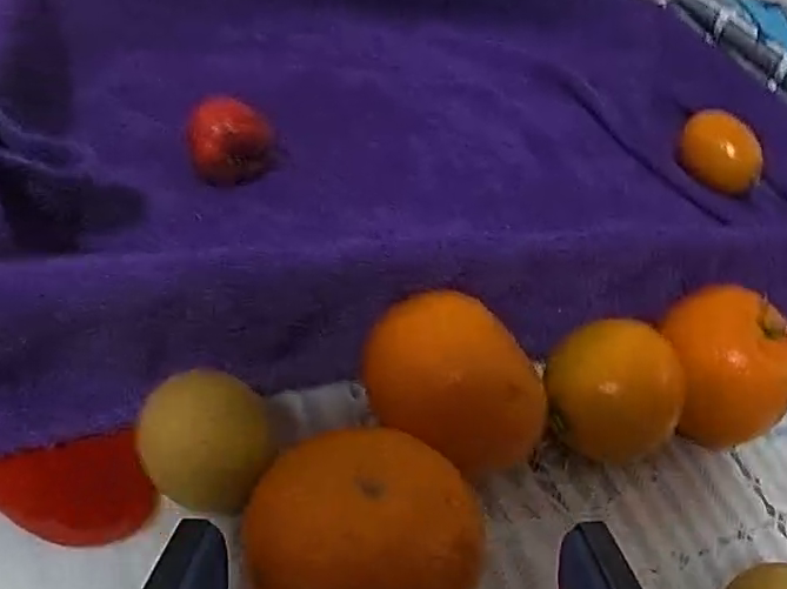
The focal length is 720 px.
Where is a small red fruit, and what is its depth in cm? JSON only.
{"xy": [231, 138], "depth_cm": 18.8}
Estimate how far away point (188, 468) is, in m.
0.126
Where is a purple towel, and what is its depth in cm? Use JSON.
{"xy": [479, 132], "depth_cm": 25.6}
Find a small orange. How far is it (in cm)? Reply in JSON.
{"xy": [741, 355], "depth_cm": 16.2}
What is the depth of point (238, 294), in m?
0.135
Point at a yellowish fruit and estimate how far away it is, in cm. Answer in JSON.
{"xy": [205, 435], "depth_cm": 12.7}
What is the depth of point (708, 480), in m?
0.175
